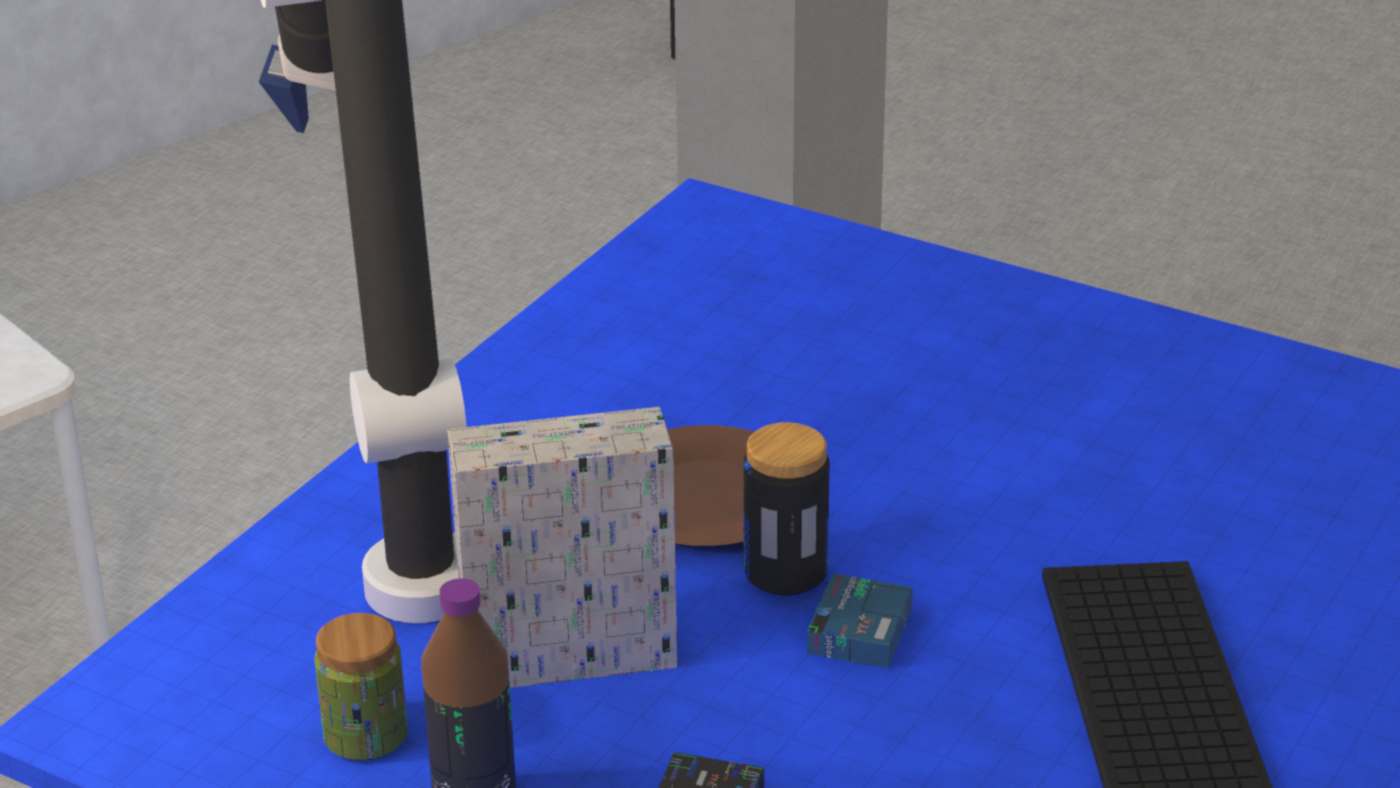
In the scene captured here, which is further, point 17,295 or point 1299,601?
point 17,295

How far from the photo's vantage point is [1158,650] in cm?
220.5

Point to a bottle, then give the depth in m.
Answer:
[467,696], 1.974 m

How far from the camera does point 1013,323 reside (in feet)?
8.817

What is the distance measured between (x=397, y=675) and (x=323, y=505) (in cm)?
36.8

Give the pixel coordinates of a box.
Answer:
(570, 541)

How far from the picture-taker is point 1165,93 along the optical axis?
498.2 cm

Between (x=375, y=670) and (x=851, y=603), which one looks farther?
(x=851, y=603)

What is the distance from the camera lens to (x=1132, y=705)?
2.147 metres

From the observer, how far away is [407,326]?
2150mm

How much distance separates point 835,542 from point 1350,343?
6.799 feet

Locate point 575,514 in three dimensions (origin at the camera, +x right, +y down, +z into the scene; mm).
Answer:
(-100, 97, 2115)

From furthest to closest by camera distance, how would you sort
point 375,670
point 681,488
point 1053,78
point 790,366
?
1. point 1053,78
2. point 790,366
3. point 681,488
4. point 375,670

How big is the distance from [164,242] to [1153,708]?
108.98 inches

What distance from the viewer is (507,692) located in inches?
78.87

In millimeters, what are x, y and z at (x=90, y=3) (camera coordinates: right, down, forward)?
(-1068, -684, 4608)

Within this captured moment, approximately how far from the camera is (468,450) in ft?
6.884

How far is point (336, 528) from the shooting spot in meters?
2.395

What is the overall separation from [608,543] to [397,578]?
23.3 centimetres
